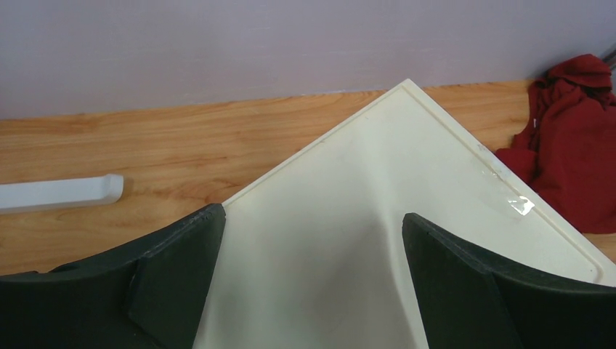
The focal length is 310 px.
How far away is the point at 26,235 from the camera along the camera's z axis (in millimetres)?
349

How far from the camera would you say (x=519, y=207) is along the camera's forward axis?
0.178 metres

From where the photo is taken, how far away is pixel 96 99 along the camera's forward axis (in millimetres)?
406

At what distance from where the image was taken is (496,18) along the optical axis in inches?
17.48

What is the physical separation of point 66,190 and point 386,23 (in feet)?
1.449

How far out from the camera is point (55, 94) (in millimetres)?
386

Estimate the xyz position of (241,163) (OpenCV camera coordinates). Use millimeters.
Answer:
(-98, -19, 429)

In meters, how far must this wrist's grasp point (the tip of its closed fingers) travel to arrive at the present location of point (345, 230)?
0.019

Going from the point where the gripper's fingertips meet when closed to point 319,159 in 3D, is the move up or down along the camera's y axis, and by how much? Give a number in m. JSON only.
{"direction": "up", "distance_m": 0.028}

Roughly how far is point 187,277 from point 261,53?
0.356 meters

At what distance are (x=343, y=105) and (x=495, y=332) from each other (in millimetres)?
455

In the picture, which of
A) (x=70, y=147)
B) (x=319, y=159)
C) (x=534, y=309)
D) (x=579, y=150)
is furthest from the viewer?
(x=579, y=150)

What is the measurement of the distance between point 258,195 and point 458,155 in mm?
115

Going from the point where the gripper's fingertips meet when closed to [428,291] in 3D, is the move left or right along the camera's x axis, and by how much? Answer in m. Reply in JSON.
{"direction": "right", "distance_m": 0.043}

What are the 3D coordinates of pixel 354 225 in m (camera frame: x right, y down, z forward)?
(0.020, 0.023, 0.156)

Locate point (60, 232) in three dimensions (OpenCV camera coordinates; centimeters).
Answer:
(-29.0, 6.3, 35.6)

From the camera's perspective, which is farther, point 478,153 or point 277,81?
point 277,81

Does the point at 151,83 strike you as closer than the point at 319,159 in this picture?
No

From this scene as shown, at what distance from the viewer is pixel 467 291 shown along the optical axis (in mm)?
87

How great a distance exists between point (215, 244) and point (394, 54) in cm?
42.1

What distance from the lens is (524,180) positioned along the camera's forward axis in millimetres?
481

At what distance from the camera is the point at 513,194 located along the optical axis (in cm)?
18.0

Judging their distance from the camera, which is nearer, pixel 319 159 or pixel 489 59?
pixel 319 159

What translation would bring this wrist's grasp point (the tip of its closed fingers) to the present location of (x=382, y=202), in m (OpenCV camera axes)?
(0.036, -0.006, 0.014)

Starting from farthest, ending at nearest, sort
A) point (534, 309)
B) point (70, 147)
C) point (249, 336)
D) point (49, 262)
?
1. point (70, 147)
2. point (49, 262)
3. point (249, 336)
4. point (534, 309)

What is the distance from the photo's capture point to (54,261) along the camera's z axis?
34.2cm

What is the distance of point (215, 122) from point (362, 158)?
1.087ft
